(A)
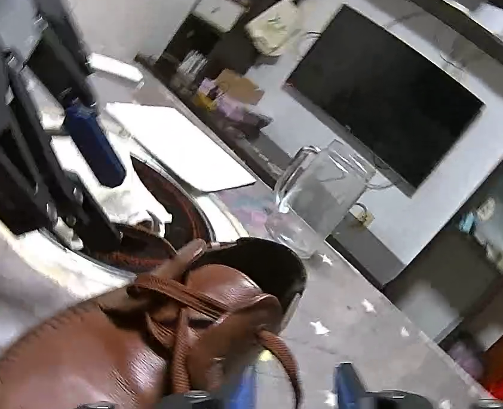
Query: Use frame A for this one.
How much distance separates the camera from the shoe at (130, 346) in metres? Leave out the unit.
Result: 0.14
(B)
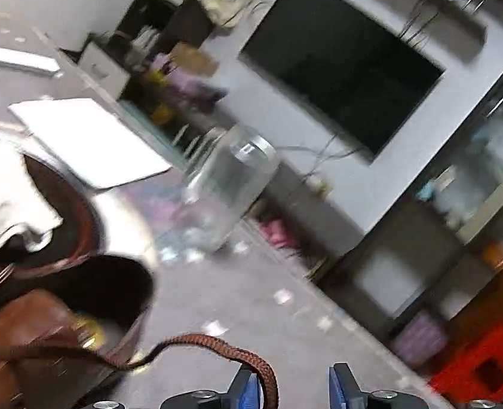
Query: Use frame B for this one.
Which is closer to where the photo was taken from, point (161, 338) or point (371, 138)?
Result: point (161, 338)
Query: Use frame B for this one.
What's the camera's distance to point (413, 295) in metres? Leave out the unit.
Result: 2.15
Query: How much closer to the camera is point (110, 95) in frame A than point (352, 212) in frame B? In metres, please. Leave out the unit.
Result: 1.87
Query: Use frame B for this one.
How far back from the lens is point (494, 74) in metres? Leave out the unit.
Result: 1.99
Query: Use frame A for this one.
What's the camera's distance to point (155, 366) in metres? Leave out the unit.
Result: 0.14
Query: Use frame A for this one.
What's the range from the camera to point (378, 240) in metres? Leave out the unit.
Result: 2.37
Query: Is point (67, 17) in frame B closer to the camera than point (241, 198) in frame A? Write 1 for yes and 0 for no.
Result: 0
